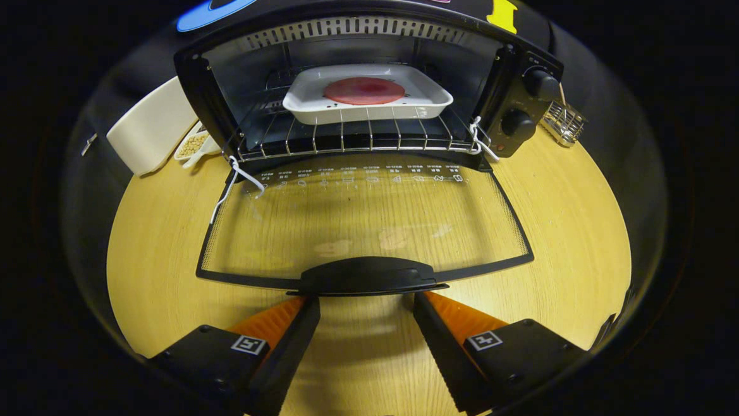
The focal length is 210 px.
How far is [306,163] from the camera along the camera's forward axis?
214 millimetres

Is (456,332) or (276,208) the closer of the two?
(456,332)

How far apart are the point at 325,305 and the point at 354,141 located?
0.160 metres

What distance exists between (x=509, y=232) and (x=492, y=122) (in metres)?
0.128

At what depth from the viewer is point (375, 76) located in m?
0.207

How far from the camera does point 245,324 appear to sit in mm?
83

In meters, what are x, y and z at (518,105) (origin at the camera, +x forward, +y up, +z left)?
(0.133, 0.111, -0.141)

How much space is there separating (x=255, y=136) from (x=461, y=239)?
252 millimetres

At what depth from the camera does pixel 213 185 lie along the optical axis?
20.5 centimetres

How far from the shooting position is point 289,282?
15.0 centimetres

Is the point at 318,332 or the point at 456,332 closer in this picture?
the point at 456,332

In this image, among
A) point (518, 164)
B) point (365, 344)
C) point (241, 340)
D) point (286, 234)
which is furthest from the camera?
point (518, 164)

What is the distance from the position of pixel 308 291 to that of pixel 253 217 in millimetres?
110

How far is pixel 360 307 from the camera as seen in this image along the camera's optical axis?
14.9 centimetres

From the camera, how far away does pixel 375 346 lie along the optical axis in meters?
0.132

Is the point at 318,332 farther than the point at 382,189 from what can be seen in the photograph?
No

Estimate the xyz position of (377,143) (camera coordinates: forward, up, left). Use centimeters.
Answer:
(17.0, 6.3, -0.7)

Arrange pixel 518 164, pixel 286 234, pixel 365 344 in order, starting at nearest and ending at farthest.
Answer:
pixel 365 344
pixel 286 234
pixel 518 164

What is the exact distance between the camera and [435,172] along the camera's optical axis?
208 mm

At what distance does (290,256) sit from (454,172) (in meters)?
0.191

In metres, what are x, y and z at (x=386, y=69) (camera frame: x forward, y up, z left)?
(0.211, 0.206, -0.023)

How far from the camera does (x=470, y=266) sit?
16.1cm

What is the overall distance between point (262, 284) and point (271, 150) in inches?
5.42
